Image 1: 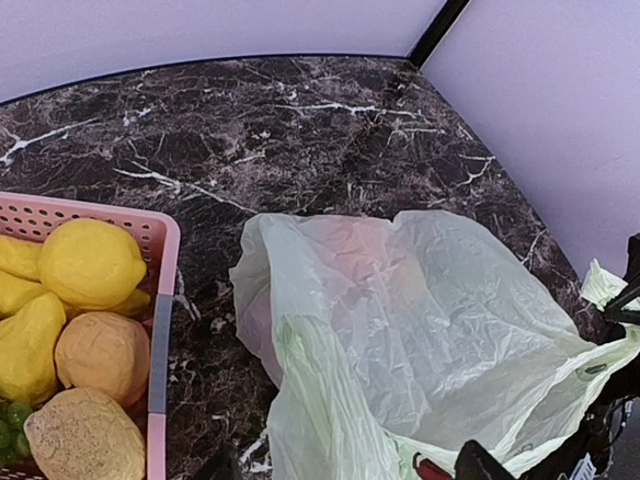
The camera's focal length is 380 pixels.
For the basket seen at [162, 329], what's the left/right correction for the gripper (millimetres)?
left: 119 mm
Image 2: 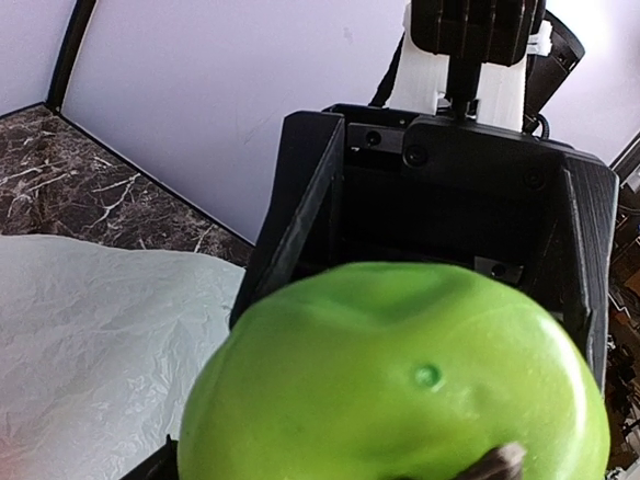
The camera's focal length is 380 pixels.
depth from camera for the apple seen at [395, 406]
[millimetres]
43 mm
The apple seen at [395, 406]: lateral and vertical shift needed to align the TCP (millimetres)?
right: 4 mm, up: 54 mm
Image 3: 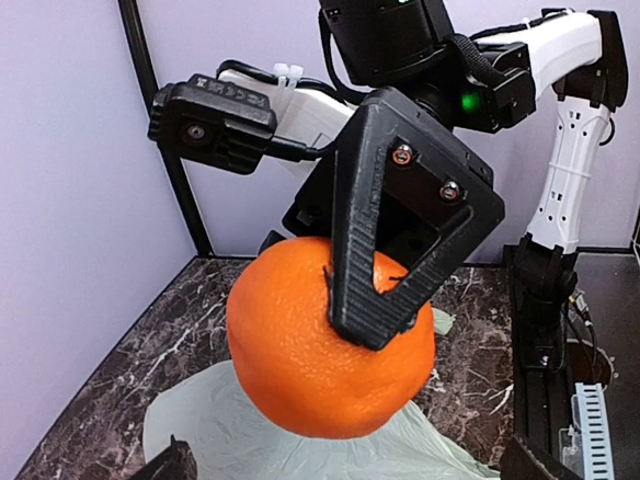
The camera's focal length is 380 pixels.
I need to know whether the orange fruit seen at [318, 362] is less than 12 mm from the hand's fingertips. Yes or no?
no
